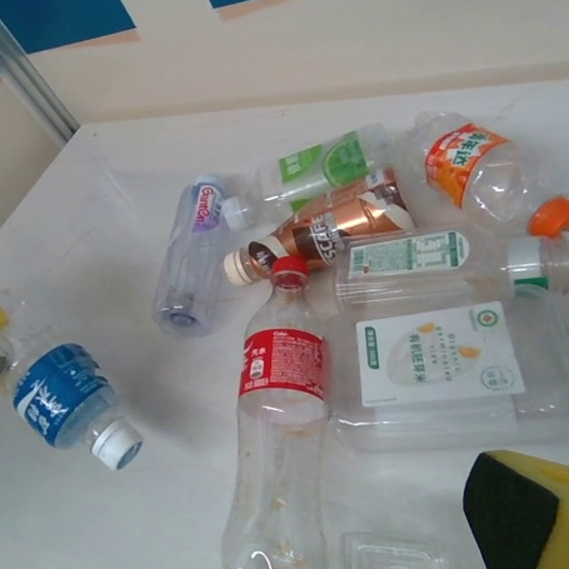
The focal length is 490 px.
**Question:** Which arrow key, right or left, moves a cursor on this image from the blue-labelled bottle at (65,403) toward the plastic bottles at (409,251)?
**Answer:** right

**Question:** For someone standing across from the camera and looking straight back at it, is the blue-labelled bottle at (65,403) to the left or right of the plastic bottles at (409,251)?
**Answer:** right

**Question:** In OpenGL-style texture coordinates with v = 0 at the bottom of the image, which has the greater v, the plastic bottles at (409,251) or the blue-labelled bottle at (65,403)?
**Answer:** the plastic bottles

